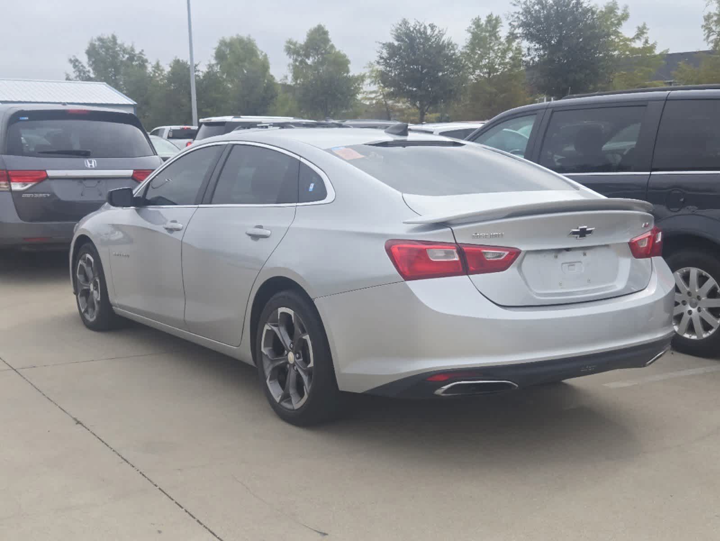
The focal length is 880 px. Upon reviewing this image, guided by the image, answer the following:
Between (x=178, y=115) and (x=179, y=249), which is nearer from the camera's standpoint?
(x=179, y=249)

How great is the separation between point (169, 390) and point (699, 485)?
9.99 feet

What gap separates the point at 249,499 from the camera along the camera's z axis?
3.69 m

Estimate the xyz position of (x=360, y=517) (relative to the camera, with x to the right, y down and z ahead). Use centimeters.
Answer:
(0, 99, 353)

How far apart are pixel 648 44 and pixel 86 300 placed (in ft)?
163

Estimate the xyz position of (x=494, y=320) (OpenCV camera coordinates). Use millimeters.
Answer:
(587, 219, 3832)

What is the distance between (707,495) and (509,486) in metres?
0.82

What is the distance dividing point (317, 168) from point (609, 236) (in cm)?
153

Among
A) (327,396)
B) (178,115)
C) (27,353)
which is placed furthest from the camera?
(178,115)

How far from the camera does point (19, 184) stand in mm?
8633

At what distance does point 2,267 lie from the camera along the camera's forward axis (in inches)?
407

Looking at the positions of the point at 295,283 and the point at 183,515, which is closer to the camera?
the point at 183,515

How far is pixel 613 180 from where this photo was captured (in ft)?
20.7

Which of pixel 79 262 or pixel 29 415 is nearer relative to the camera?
pixel 29 415

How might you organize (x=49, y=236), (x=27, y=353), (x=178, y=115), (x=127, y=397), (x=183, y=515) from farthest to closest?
(x=178, y=115), (x=49, y=236), (x=27, y=353), (x=127, y=397), (x=183, y=515)

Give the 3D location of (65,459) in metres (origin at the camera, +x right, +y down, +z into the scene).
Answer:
(-1.39, 0.89, 4.14)

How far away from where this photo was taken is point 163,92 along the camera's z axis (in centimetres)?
6141

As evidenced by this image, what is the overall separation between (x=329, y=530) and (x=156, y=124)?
65502mm

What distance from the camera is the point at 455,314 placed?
3812 mm

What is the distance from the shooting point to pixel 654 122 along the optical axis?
616cm

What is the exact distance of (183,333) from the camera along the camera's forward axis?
18.4 ft

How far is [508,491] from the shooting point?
377cm

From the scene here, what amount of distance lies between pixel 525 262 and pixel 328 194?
111cm
